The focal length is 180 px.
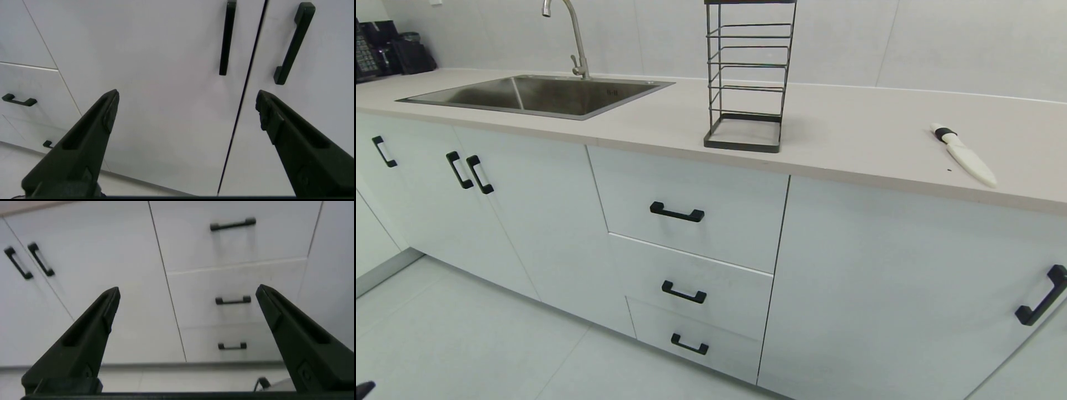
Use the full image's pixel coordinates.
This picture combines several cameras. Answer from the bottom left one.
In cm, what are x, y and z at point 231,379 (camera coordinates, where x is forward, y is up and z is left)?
(74.1, -31.6, -23.0)

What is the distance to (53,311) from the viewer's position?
65.5 centimetres

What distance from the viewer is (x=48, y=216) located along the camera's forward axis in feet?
1.497

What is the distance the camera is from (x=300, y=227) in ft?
1.399

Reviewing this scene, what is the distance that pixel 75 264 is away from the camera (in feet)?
1.748

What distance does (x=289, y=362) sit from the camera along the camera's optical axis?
0.305 ft

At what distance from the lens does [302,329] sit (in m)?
0.088

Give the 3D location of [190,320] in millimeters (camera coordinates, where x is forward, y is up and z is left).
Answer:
(628, -60, -48)

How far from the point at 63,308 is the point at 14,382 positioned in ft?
2.041

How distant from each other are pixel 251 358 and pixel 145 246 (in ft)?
1.980

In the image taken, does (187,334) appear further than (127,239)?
Yes

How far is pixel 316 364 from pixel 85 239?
548mm

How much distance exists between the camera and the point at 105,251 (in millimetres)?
503

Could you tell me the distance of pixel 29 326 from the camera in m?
0.714

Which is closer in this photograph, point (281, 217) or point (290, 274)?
point (281, 217)

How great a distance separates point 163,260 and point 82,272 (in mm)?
255

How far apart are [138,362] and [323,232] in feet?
2.539

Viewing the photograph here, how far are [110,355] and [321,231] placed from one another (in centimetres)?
82.9

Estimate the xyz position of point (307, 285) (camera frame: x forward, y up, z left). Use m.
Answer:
(0.517, 0.049, -0.379)

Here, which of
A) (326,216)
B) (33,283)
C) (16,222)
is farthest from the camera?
(33,283)

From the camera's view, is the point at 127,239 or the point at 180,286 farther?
the point at 180,286

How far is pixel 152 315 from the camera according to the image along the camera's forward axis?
2.054 feet

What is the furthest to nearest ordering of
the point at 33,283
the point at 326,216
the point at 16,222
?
the point at 33,283 → the point at 16,222 → the point at 326,216
